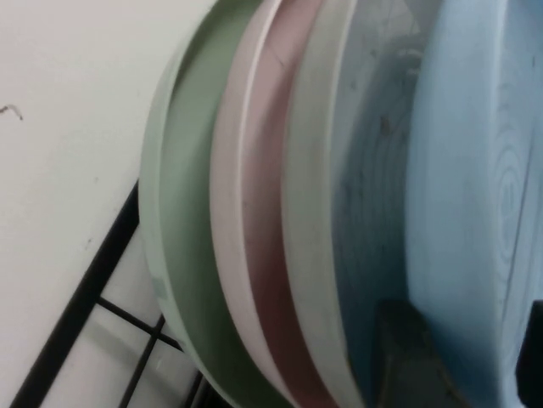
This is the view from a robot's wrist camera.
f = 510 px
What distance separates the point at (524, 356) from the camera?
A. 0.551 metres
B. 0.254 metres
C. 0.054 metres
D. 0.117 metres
D. 0.117 metres
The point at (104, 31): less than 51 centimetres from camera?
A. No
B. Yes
B. Yes
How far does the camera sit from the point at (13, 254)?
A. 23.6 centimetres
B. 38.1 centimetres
A. 23.6 centimetres
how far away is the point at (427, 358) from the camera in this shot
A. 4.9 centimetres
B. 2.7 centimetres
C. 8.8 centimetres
C. 8.8 centimetres
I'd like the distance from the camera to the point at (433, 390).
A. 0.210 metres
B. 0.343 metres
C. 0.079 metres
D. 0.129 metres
C. 0.079 metres
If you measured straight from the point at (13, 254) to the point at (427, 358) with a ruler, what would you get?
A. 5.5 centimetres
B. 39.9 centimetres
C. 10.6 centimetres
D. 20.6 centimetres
D. 20.6 centimetres
